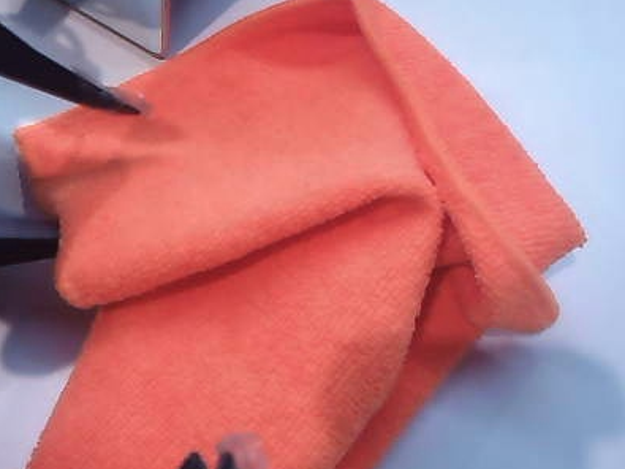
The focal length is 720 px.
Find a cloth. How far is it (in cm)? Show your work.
Pixel: (288, 268)
Opposite edges: (27, 466), (455, 68)
Span in pixels = √((455 − 27)² + (466 − 68)²) = 584 px
Physical span ≈ 18.2 cm
Distance from the camera = focal length × physical span ÷ span in pixels = 720 × 18.2 ÷ 584 = 22.4 cm
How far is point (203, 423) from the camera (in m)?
0.21
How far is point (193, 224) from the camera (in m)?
0.21
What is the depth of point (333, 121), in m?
0.23
